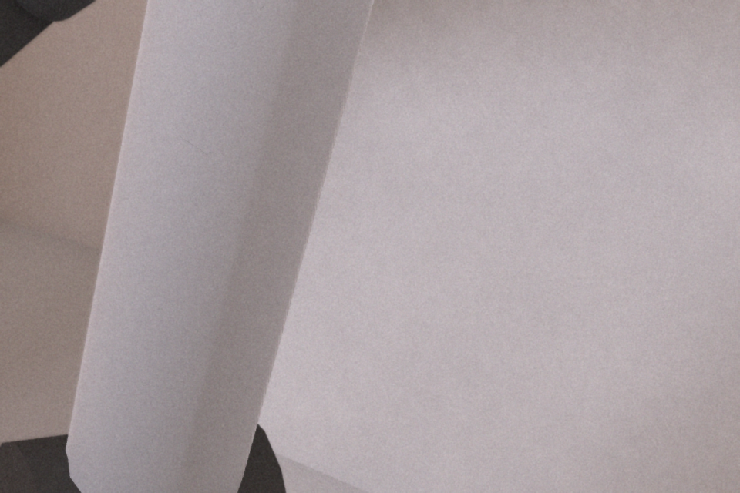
Prompt: How far away from the viewer does the spot at [594, 377] sit (cm)?
Response: 76.9 centimeters

Prompt: Not the pixel distance, the real one: how far is the spot at [258, 175] from the spot at [293, 311] (cm)?
Response: 42.1 centimeters

Prompt: How far does the spot at [302, 201] sit from the spot at [47, 461] (cm)?
Response: 13.5 centimeters

Prompt: Could you check which is nearer to the camera, the spot at [59, 431] or the spot at [258, 175]?
Response: the spot at [258, 175]

Prompt: Answer this for the image: the spot at [293, 311] closer to the camera than the spot at [302, 201]?
Response: no

